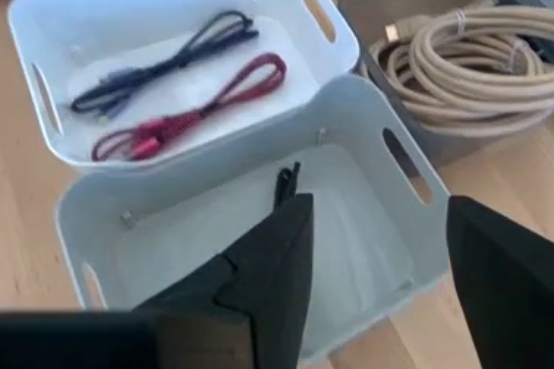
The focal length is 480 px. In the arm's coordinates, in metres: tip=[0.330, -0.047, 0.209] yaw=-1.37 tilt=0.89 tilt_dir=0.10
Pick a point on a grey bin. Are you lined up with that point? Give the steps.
Grey bin: pixel (153, 218)
Spot straight below the gripper: (309, 339)
Offset right in the image: about -0.109 m
Offset up in the image: about 0.072 m
Image right, in the arm's axes = (cos(yaw), sin(yaw)) = (cos(-1.37), sin(-1.37)) = (0.199, -0.980)
Image up, in the arm's axes = (-sin(yaw), cos(yaw)) = (0.980, 0.199)
Move = offset right * image right + offset up * image up = -0.109 * (0.199, -0.980) + 0.072 * (0.980, 0.199) = (0.049, 0.121) m
New position = tip + move = (0.330, -0.047) + (0.049, 0.121) = (0.379, 0.074) m
Length of the move = sqrt(0.049^2 + 0.121^2) = 0.131 m
Lined up (within 0.02 m)? 0.131 >= 0.02, so no
